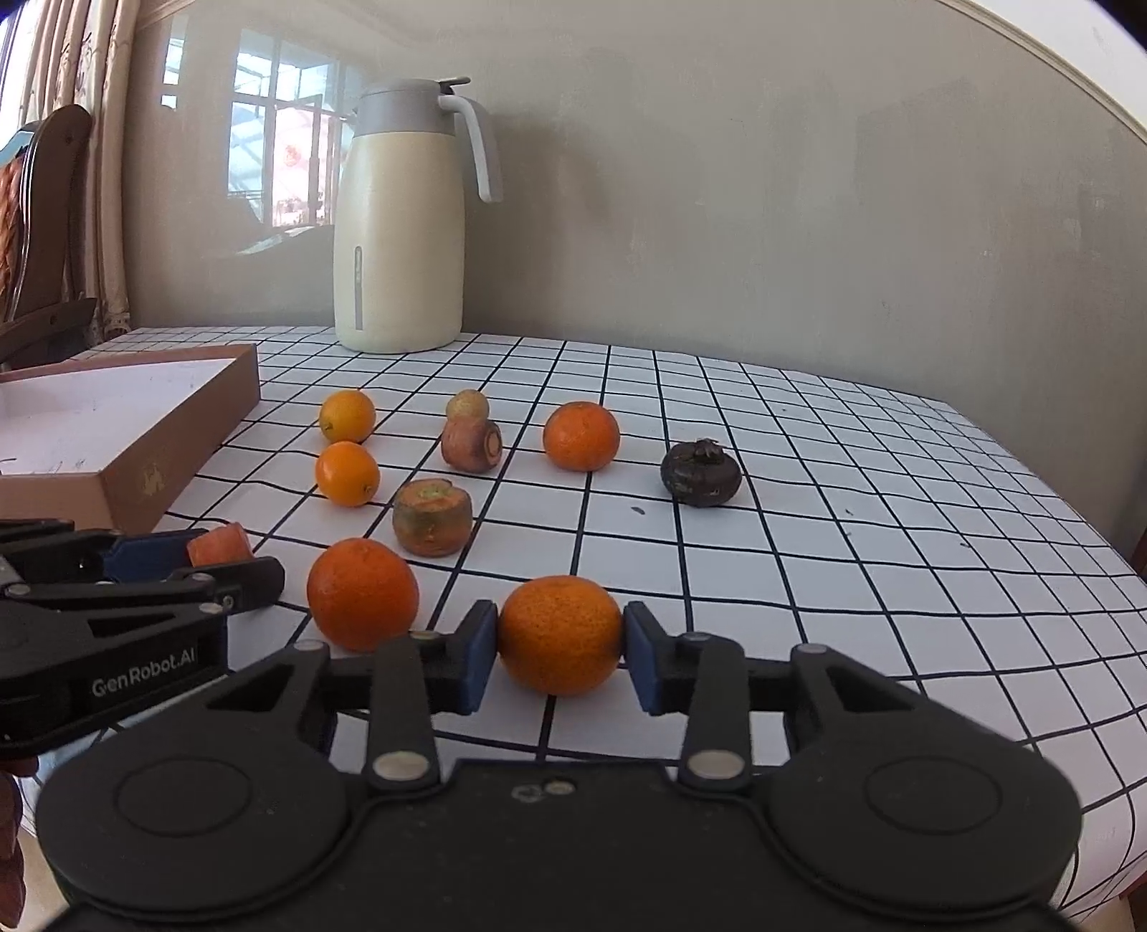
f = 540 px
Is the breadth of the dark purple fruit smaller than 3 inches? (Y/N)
Y
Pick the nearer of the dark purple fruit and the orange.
The orange is closer to the camera.
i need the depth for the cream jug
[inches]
Somewhere near 16.9 inches.
